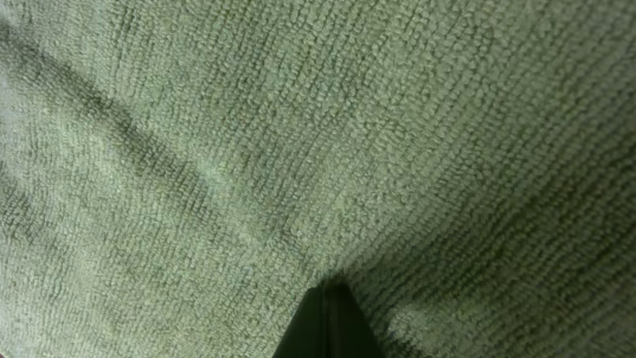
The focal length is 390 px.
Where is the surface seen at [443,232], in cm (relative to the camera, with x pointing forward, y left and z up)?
(7.7, -2.5, -1.1)

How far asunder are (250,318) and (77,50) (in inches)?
3.34

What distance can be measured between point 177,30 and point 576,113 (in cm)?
8.2

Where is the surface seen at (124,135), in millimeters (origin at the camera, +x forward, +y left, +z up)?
(102, 51, 11)

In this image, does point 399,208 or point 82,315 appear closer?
point 399,208

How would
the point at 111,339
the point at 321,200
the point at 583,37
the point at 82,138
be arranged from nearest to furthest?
the point at 583,37 → the point at 321,200 → the point at 82,138 → the point at 111,339

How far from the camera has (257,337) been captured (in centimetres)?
10.5

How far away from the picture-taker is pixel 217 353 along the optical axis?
4.46 inches

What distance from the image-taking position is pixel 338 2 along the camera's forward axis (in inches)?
2.85

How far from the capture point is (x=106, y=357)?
5.41 inches

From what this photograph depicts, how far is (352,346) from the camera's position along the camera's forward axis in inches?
2.51

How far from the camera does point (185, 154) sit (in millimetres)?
96

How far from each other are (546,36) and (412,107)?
0.024m

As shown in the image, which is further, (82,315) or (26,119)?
(82,315)

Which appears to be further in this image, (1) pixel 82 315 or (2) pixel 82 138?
(1) pixel 82 315

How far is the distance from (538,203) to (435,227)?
0.019 metres

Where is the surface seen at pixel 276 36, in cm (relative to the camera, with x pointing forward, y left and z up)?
(7.9, 0.8, 2.9)

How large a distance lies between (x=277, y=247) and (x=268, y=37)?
0.048 m

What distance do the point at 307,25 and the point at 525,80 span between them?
0.042 m

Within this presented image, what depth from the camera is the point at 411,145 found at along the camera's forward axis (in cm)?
7.5

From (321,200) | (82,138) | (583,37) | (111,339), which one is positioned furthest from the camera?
(111,339)

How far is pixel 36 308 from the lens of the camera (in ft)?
0.479

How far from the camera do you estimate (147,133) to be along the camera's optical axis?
10.0 cm
